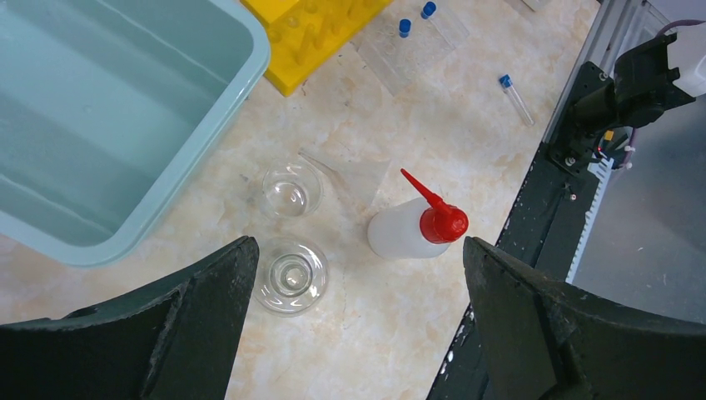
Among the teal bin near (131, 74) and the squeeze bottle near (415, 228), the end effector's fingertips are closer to the squeeze bottle.
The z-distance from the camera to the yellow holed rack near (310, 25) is fourteen inches.
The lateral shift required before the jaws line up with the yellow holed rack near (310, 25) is two inches to the left.
